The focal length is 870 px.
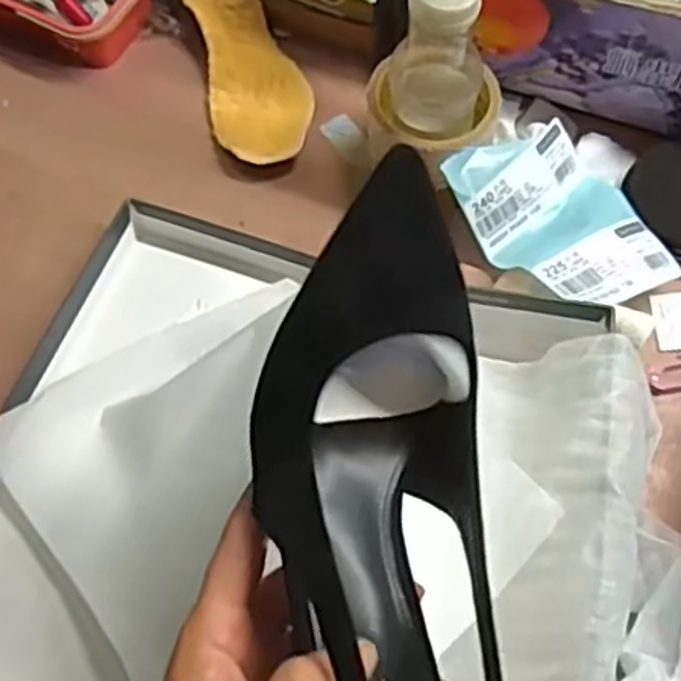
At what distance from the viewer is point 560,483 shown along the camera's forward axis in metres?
0.457

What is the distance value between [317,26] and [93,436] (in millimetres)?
353

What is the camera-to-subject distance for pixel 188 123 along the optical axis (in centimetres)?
65.9

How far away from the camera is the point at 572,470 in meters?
0.456

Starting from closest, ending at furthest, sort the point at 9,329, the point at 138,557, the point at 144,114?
the point at 138,557, the point at 9,329, the point at 144,114

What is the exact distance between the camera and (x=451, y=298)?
1.058 ft

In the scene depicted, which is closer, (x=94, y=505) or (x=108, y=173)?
(x=94, y=505)

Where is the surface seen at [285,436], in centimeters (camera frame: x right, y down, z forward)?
(-1.9, 3.3, 31.0)

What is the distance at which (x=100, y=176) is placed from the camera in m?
0.642

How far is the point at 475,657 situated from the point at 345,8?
1.496ft

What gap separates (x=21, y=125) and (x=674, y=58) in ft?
1.580

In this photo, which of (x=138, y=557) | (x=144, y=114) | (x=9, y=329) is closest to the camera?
(x=138, y=557)

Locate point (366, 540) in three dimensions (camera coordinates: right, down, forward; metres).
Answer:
(0.010, 0.072, 0.322)

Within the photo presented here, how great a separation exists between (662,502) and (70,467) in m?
0.367

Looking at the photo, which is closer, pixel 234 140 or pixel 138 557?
pixel 138 557

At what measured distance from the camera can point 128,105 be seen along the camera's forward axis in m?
0.674

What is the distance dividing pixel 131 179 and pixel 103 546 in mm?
264

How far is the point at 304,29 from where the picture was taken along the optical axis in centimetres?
68.4

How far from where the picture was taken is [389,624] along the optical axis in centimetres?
31.3

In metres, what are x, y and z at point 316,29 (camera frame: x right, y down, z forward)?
(-0.019, -0.246, 0.675)

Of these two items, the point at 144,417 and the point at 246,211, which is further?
the point at 246,211

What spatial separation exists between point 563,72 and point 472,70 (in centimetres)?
10.6

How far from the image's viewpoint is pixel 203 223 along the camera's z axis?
630 millimetres
